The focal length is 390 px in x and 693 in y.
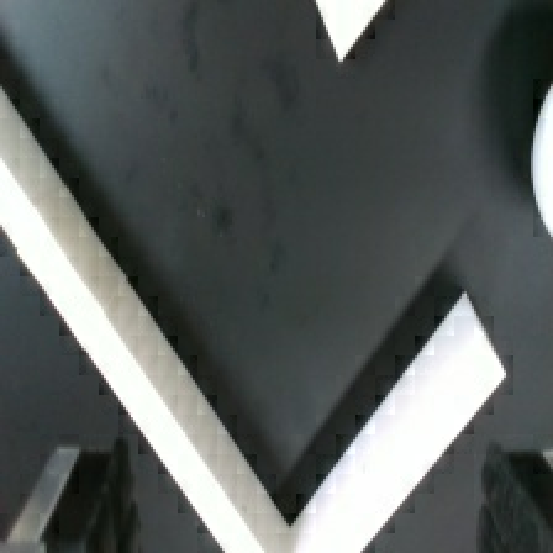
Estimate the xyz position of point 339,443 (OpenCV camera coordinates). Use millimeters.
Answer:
(40, 66, 265)

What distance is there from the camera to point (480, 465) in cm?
25.6

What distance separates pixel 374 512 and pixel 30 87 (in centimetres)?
25.7

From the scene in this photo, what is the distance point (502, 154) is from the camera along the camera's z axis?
8.51 inches

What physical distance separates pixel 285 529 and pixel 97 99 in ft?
0.662

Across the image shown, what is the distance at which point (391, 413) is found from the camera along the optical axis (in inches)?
9.41

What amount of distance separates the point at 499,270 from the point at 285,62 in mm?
142

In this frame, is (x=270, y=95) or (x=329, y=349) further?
(x=329, y=349)

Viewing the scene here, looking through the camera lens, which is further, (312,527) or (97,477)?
(312,527)

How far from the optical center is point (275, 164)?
232 mm

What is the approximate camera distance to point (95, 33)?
23.0 centimetres

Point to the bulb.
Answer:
(541,154)

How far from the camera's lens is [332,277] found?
24.2 centimetres

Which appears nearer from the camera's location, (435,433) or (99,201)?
(435,433)

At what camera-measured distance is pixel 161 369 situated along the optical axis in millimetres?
250

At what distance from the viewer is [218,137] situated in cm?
23.3

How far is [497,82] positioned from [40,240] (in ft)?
0.854

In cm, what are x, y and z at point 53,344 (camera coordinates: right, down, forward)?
(-16.1, 2.9, 27.8)
